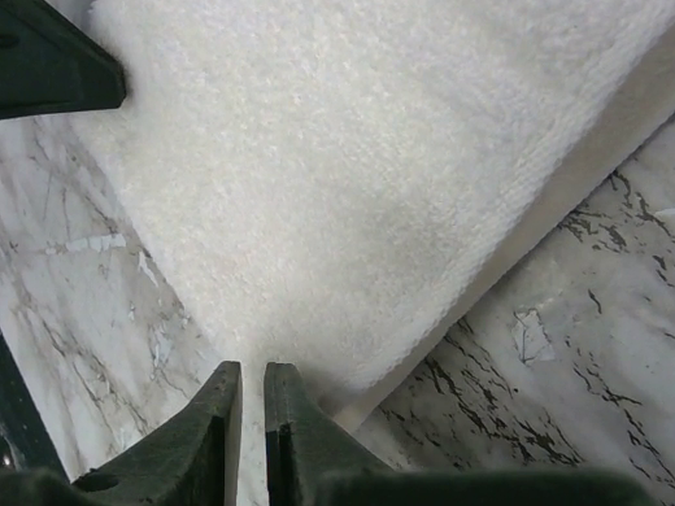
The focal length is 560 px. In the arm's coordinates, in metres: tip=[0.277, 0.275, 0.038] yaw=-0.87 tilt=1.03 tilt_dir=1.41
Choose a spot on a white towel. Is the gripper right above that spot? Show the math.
White towel: at (364, 132)
Going straight down, the gripper lands at: (322, 353)
Gap right in the image ≈ 0.028 m
Gap up in the image ≈ 0.059 m
Image right, in the arm's axes = (cos(yaw), sin(yaw)) = (cos(-0.87), sin(-0.87)) = (0.645, -0.764)
Image up, in the arm's axes = (-sin(yaw), cos(yaw)) = (0.764, 0.645)
Move = gap right × image right + gap up × image up = 0.028 × (0.645, -0.764) + 0.059 × (0.764, 0.645) = (0.063, 0.017) m
New position = tip + move = (0.277, 0.275) + (0.063, 0.017) = (0.340, 0.292) m
Length of the move = √(0.063² + 0.017²) = 0.065 m
Lined up (within 0.02 m)? 0.065 ≥ 0.02, so no
